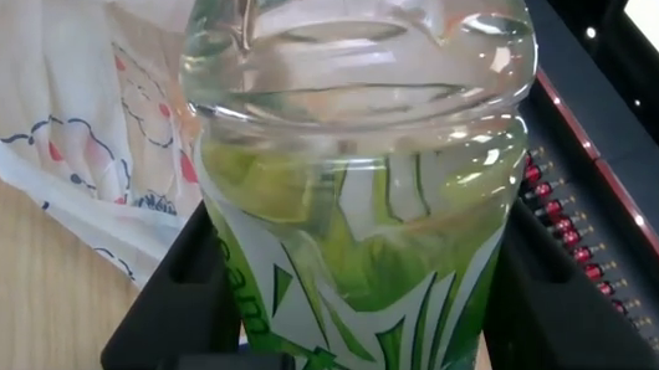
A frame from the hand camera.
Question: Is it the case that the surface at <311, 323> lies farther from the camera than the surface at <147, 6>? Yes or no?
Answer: No.

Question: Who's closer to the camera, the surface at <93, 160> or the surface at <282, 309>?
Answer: The surface at <282, 309>.

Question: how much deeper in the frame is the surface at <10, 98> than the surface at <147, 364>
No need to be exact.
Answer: 13cm.

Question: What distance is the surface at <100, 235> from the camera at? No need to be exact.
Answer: 20cm.

